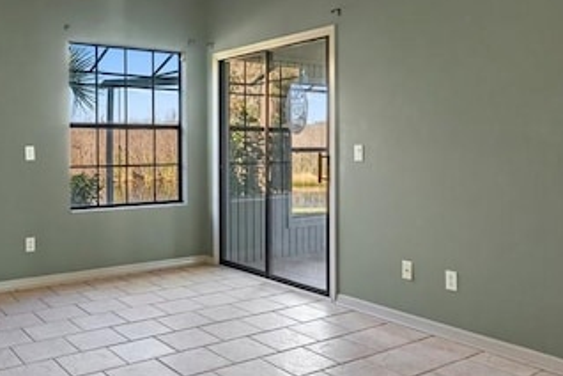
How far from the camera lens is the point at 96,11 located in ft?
16.7

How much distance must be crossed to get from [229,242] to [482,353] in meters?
2.73

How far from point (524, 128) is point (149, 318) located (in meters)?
2.69

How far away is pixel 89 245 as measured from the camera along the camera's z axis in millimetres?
5200

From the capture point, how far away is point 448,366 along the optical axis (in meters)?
3.49

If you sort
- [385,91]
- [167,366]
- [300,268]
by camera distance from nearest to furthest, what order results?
[167,366], [385,91], [300,268]

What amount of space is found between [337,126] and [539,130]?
1.51 metres

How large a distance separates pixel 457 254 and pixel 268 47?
7.77 feet

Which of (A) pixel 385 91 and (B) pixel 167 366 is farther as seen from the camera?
(A) pixel 385 91

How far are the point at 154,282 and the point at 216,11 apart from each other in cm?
266

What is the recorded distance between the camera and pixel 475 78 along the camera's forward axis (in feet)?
12.1

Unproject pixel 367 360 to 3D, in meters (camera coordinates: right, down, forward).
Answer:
(0.47, 0.97, 3.53)

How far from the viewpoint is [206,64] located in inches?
228

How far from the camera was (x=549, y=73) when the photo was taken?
3348 millimetres

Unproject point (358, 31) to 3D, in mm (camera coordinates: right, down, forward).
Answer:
(551, -1152, 4336)

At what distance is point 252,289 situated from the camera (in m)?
5.00

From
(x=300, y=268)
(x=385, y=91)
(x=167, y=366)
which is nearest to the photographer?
(x=167, y=366)

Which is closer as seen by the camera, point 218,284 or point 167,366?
point 167,366

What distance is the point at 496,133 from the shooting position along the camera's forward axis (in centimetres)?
361

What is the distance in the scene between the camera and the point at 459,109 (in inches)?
149

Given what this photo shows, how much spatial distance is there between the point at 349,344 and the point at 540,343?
103 centimetres

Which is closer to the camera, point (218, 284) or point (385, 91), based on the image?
point (385, 91)

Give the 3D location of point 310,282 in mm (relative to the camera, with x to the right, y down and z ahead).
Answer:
(217, 766, 4981)
